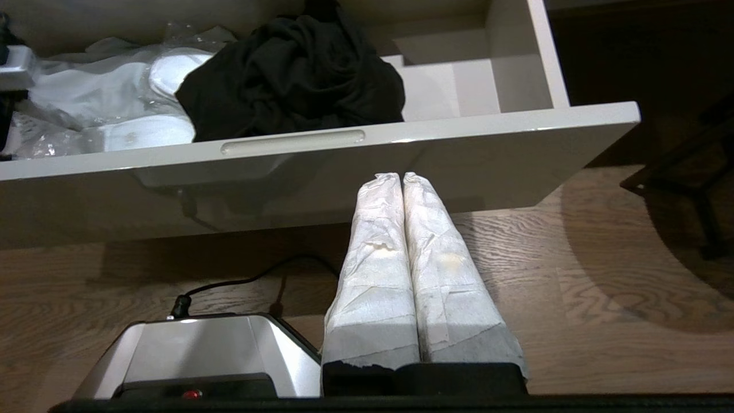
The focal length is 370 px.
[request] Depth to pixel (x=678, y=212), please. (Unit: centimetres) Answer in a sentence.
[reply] Pixel (x=678, y=212) lies at roughly 86.4 cm from the camera.
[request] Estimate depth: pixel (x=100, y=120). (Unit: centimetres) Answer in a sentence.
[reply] In camera coordinates, pixel (x=100, y=120) has a depth of 54.0 cm.
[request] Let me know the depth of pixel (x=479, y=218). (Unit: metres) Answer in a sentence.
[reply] The estimated depth of pixel (x=479, y=218) from the camera is 0.871 m.
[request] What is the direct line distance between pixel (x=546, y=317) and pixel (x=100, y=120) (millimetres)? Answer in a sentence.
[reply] The vector from pixel (x=546, y=317) to pixel (x=100, y=120) has a length of 908 mm.
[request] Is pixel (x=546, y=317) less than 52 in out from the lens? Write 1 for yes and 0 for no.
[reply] 1
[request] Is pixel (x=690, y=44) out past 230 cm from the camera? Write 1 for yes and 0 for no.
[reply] 0
